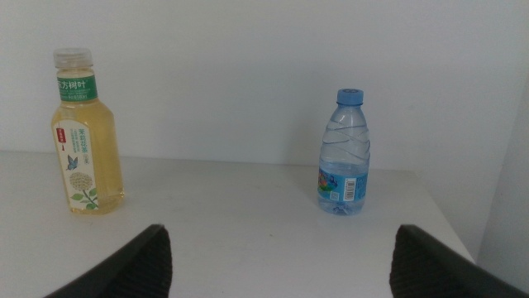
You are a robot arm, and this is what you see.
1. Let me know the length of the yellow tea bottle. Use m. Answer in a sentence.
At full length, the yellow tea bottle measures close to 0.208 m.
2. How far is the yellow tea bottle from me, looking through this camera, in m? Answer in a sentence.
In this image, the depth of the yellow tea bottle is roughly 0.441 m.
